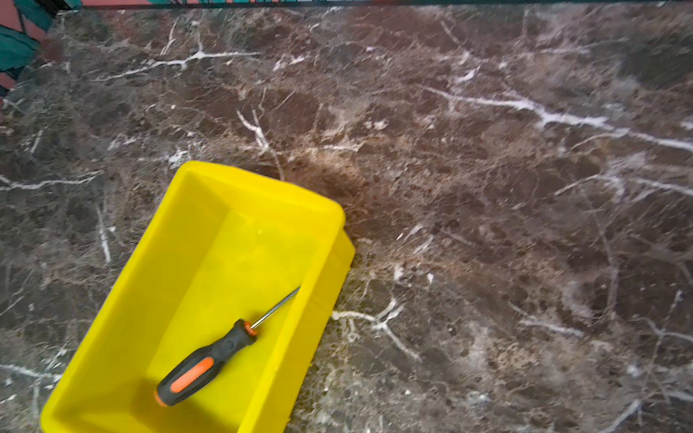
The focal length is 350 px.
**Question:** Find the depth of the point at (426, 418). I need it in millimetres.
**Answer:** Looks like 267 mm.

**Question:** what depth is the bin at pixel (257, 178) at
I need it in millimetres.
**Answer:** Approximately 322 mm.

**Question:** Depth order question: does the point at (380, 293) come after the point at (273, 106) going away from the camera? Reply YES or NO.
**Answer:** NO

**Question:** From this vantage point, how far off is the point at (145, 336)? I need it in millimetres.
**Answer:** 345 mm.

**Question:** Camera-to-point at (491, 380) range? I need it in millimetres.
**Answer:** About 265 mm.

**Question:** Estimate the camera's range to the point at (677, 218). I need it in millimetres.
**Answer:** Somewhere near 273 mm.

